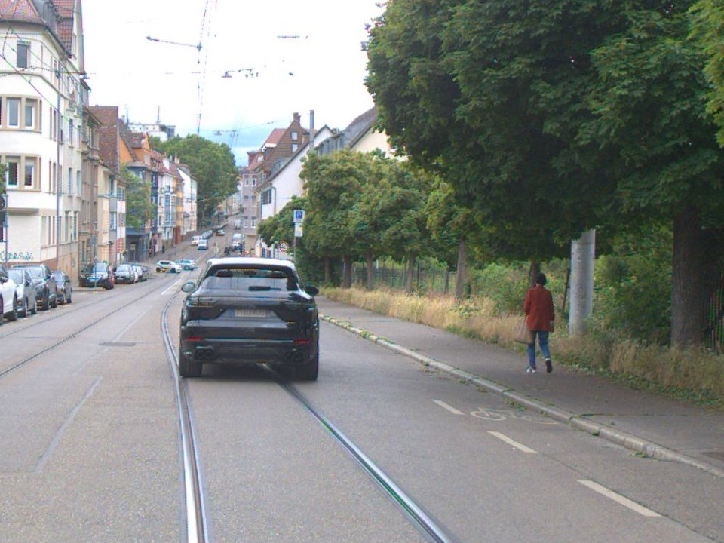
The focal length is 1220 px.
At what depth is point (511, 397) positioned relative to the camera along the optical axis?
17.0 metres

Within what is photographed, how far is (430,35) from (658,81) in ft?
10.6

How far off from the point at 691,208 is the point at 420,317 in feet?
71.1

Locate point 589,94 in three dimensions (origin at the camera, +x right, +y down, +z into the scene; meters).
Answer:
(2.71, -2.03, 14.99)

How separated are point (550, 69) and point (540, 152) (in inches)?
119

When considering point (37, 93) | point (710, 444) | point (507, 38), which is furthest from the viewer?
point (37, 93)

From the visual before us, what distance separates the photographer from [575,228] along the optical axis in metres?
20.7

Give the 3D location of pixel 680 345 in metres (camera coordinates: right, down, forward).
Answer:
(4.48, 0.99, 17.81)

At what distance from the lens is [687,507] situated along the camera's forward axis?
8674mm

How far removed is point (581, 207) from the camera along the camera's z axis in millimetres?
17197

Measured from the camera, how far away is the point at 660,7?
648 inches

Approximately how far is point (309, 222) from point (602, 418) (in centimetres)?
4359

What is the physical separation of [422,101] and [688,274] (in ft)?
14.8

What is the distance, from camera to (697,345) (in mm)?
17955

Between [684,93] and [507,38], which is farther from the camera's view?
[507,38]

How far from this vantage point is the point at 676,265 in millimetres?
20740

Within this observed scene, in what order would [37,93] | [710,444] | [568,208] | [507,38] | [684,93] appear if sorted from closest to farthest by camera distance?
[710,444] → [684,93] → [507,38] → [568,208] → [37,93]

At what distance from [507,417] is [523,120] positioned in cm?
405

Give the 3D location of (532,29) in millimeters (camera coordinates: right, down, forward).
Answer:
(2009, -2740, 14718)

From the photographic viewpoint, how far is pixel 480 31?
49.6 ft

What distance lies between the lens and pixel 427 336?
2971 cm

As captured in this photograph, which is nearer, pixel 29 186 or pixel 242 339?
pixel 242 339

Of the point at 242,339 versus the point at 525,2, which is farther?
the point at 242,339
